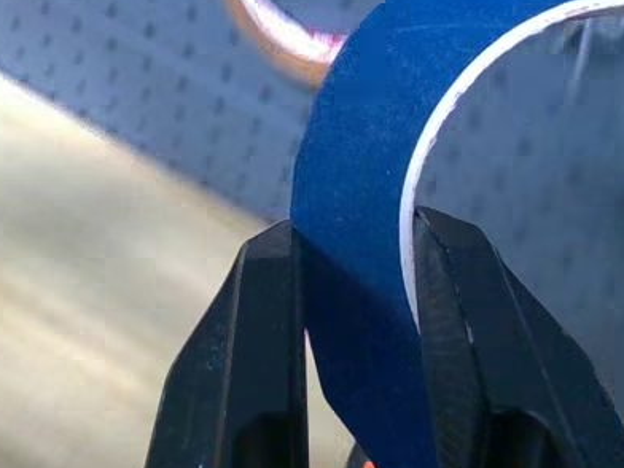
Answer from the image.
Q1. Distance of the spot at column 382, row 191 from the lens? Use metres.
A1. 0.096 m

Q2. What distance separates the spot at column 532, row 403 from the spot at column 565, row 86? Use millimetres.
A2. 205 mm

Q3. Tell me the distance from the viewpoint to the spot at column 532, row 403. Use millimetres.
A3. 65 mm

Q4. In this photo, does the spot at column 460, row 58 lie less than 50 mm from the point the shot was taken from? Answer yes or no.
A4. No

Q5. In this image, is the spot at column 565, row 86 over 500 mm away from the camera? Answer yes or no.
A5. No

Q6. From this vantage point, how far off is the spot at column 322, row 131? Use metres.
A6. 0.097 m

